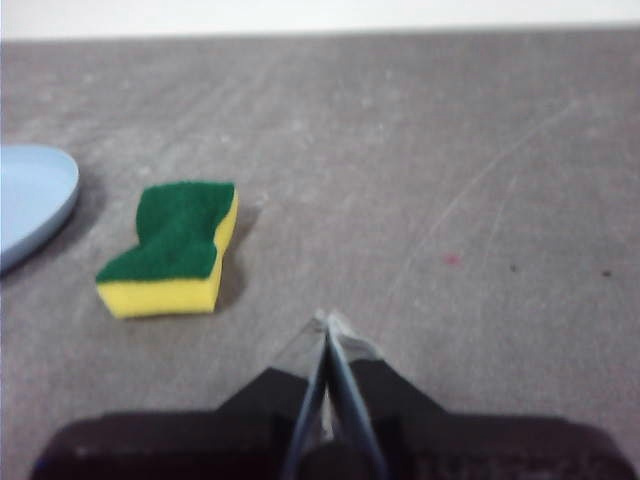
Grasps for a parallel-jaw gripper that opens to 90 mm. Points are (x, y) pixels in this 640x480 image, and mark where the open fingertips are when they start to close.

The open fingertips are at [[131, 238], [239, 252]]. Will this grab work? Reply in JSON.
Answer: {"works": true}

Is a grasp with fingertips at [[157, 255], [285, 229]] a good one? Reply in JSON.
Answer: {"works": false, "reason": "finger_hits_object"}

